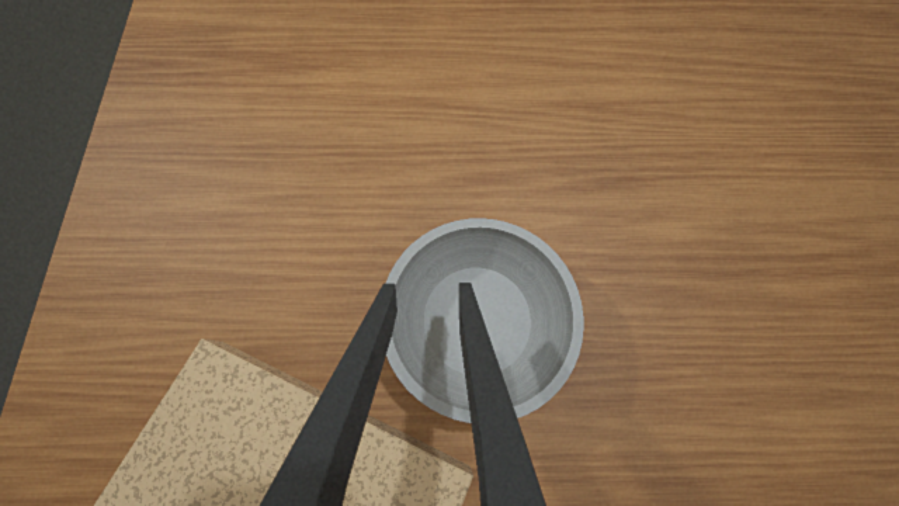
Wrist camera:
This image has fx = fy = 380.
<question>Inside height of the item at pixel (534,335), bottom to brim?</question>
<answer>1 in</answer>
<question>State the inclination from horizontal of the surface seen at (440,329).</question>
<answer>0°</answer>
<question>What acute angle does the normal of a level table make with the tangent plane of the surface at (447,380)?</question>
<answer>42°</answer>
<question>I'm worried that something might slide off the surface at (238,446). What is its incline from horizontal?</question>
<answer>0°</answer>
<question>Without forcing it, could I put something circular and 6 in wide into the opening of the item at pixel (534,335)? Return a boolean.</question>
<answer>False</answer>
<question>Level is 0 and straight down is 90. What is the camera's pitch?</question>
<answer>72°</answer>
